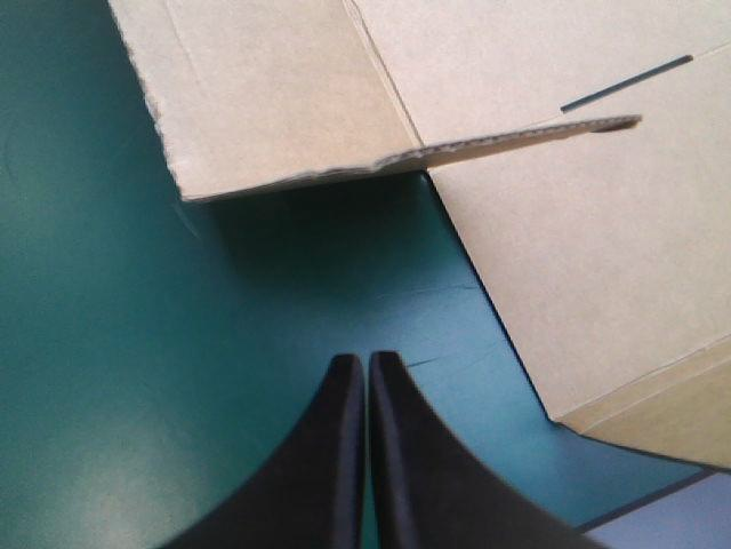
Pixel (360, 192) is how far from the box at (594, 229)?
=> 8.9 centimetres
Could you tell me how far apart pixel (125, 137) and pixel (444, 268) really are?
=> 13.7 centimetres
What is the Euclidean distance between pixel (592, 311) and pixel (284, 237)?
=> 11.6 centimetres
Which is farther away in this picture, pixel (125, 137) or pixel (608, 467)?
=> pixel (125, 137)
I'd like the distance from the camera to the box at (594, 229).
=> 21.2 centimetres
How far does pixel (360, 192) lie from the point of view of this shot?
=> 22.0 centimetres
